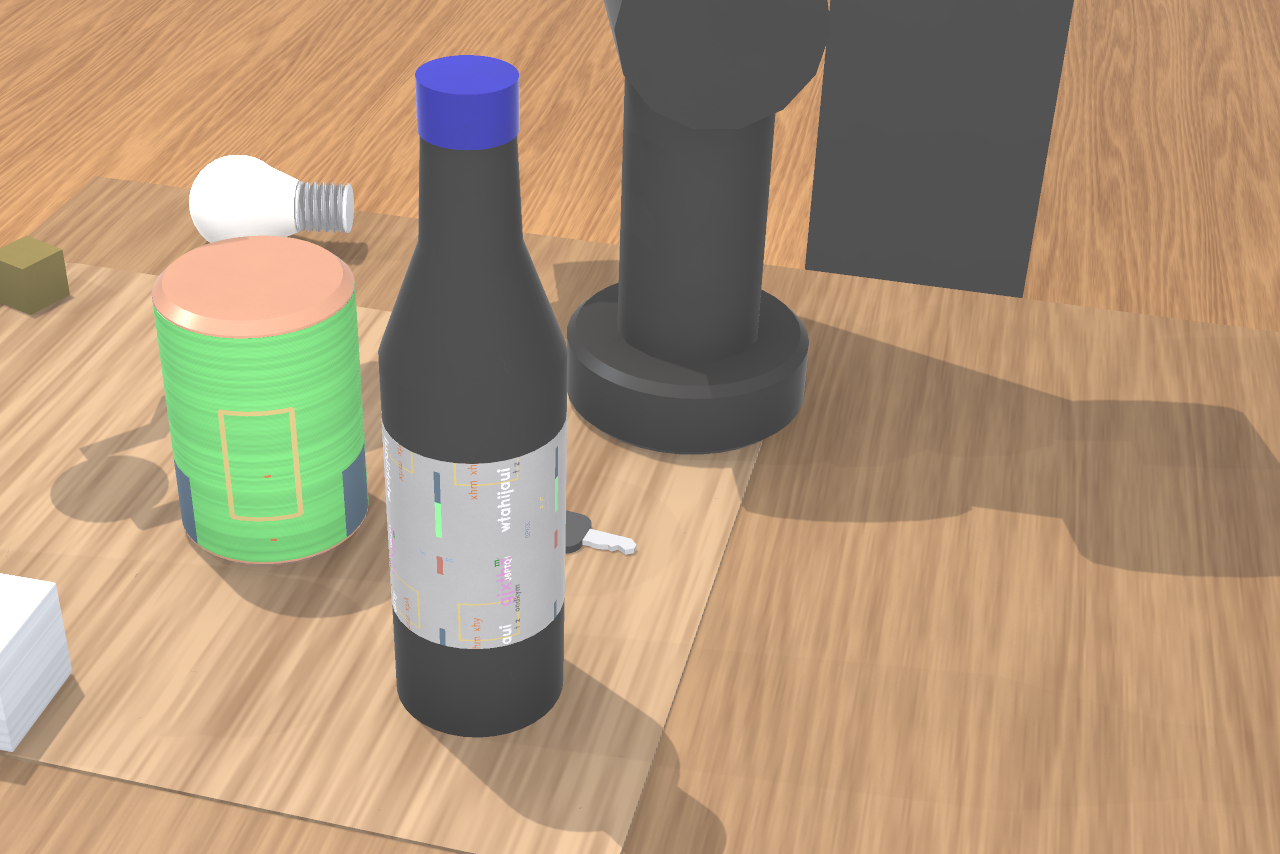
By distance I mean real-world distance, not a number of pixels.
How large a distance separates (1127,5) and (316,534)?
10.474 ft

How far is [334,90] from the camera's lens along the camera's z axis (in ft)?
10.023

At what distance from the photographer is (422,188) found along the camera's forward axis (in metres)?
0.525

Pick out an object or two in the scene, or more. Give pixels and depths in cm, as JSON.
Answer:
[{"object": "bulb", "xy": [264, 201], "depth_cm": 88.1}, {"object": "can", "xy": [263, 397], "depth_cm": 64.4}]

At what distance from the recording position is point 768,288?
35.23 inches

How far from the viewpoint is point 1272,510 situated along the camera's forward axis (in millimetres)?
747

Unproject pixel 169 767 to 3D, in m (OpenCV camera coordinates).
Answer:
(-0.159, 0.115, 0.597)

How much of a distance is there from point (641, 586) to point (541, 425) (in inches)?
5.87

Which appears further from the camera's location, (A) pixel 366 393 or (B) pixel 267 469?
(A) pixel 366 393

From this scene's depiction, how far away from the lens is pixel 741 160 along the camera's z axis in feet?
2.345

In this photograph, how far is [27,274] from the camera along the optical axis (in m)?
0.836

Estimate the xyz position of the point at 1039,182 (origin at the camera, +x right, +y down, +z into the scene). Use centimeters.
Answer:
(42.1, -25.8, 186.8)

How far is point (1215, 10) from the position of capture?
11.616ft

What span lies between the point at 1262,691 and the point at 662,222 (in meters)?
0.295

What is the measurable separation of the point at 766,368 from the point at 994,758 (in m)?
0.212

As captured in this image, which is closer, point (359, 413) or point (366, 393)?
point (359, 413)

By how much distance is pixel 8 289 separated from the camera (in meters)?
0.845
